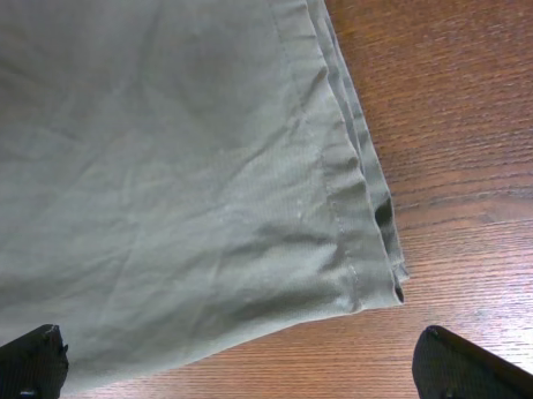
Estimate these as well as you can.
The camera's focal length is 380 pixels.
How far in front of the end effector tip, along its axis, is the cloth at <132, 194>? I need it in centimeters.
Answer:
14.6
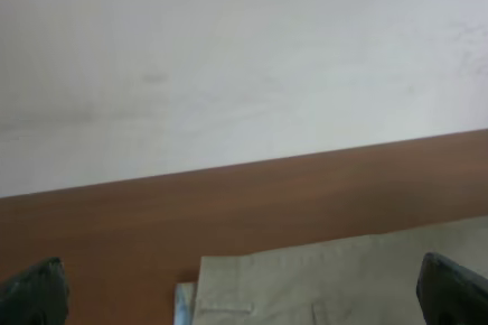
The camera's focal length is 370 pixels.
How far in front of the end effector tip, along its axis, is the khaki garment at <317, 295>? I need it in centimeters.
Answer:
18.6
